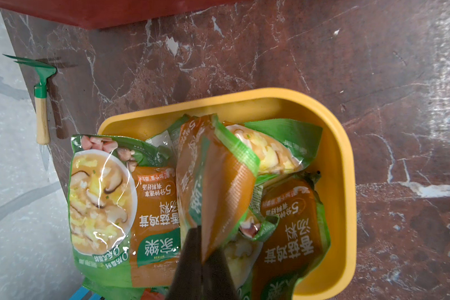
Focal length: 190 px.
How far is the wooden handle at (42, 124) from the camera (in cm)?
34.7
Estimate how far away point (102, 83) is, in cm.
28.3
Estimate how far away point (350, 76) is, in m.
0.152
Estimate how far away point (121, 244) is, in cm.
18.8
